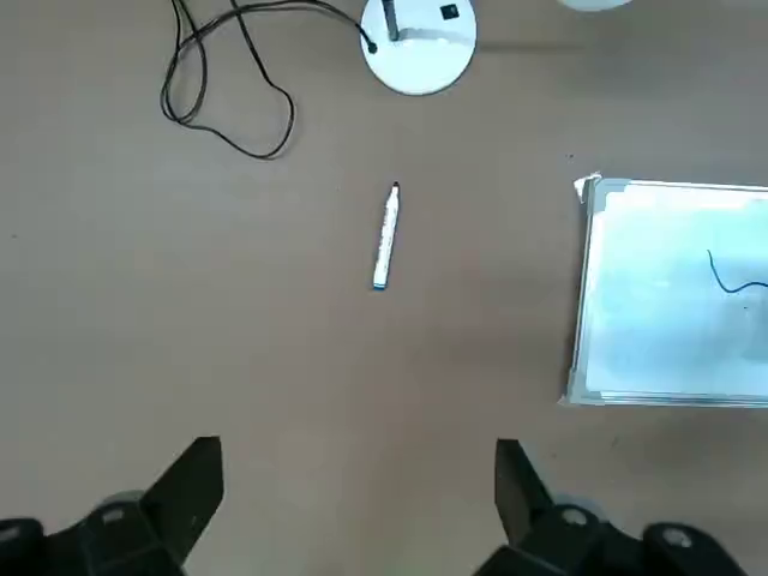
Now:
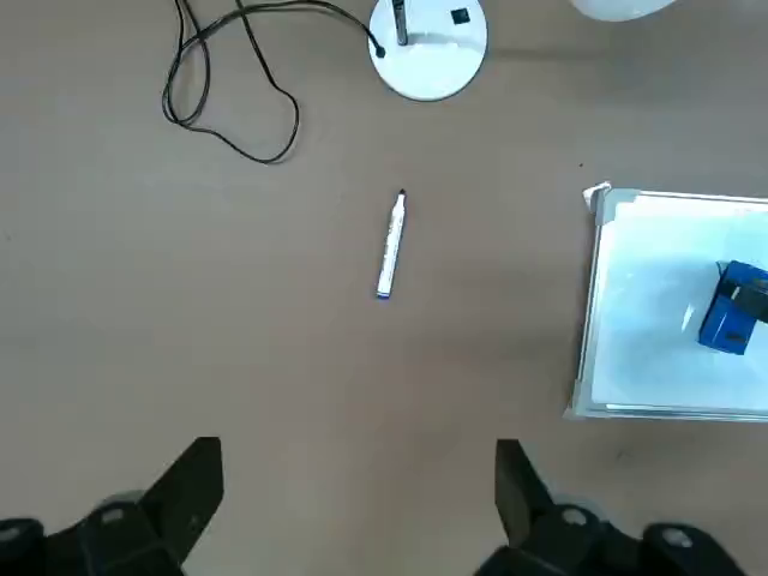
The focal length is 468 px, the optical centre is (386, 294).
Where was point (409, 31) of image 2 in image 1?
[400, 27]
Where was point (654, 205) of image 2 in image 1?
[645, 195]
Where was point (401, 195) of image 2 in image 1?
[395, 187]
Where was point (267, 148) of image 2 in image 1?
[263, 144]
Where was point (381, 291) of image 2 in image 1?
[376, 282]
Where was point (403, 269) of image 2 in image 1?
[398, 261]
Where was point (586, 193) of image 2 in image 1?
[577, 184]
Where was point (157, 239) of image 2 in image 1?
[157, 234]
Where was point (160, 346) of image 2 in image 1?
[161, 339]
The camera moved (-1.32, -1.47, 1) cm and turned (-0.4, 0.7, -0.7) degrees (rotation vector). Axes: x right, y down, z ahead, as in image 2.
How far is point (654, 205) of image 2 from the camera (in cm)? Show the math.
In image 1: (645, 195)
Lens distortion: small
Corrected for the turn = (645, 195) rotated by (0.4, -0.7, 0.7) degrees = (639, 195)
Disparity in x = 639 − 654 = -15 px
Pixels from centre = 639 − 386 = 253 px
Depth = (focal length × move right − pixels from centre × move ahead) / disparity = (468 × (-1.32) − 253 × 1) / (-15) = (-617.76 − 253) / (-15) = -870.76 / (-15) = 58.1 cm
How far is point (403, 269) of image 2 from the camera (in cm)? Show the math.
In image 1: (398, 261)
Lens distortion: small
Corrected for the turn = (398, 261) rotated by (0.4, -0.7, 0.7) degrees = (393, 258)
Disparity in y = 258 − 269 = -11 px
Pixels from centre = 258 − 294 = -36 px
Depth = (focal length × move down − pixels from centre × move ahead) / disparity = (468 × (-1.47) − (-36) × 1) / (-11) = (-687.96 − (-36)) / (-11) = -651.96 / (-11) = 59.3 cm
